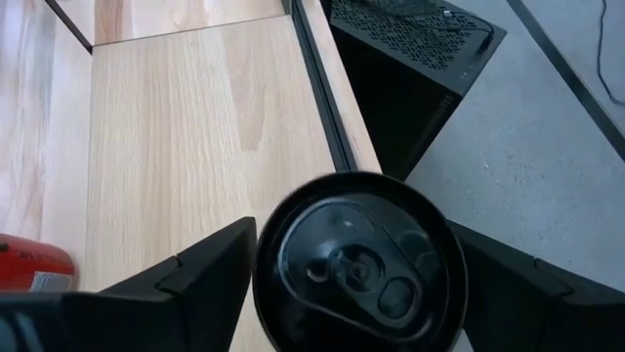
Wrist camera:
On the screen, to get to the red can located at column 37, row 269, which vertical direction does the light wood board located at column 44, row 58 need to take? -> Down.
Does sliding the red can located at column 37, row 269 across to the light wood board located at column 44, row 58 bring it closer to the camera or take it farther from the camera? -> Farther.
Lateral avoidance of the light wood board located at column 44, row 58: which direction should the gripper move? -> Right.
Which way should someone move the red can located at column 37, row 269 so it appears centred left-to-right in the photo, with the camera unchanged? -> Right.
